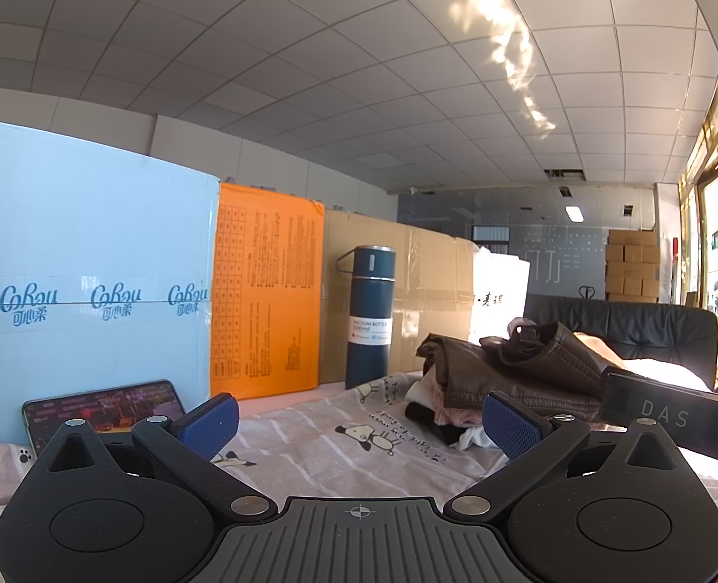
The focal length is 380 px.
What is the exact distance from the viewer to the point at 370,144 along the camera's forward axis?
4281 millimetres

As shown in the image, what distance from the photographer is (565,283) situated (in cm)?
492.4

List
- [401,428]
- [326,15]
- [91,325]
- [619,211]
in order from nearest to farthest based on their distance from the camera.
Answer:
[91,325] → [401,428] → [326,15] → [619,211]

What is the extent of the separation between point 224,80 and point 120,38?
106.2 centimetres

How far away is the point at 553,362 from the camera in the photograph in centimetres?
28.8

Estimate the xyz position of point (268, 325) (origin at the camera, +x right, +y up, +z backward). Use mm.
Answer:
(-119, -44, -490)

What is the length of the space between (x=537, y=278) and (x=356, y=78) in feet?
12.818

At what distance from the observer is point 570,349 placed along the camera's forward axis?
28.2cm

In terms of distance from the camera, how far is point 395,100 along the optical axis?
10.237 ft

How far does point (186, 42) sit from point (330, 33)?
1066mm

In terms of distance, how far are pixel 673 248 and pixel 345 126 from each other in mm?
4139

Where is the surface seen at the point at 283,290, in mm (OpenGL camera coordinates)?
(-102, 1, -505)

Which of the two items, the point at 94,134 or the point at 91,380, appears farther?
the point at 94,134

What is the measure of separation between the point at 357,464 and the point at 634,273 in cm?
404.0

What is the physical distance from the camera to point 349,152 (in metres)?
4.598

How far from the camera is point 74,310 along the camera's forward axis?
0.781 feet

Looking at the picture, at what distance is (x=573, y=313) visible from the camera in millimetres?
1679

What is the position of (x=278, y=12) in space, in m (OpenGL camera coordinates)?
(-0.517, 1.791, -1.893)

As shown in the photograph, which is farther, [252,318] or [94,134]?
[94,134]

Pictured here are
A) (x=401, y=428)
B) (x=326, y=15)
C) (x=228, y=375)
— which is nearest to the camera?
(x=401, y=428)

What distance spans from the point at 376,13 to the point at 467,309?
2.108m

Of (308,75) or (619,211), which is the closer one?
(308,75)

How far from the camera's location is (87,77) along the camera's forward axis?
89.29 inches
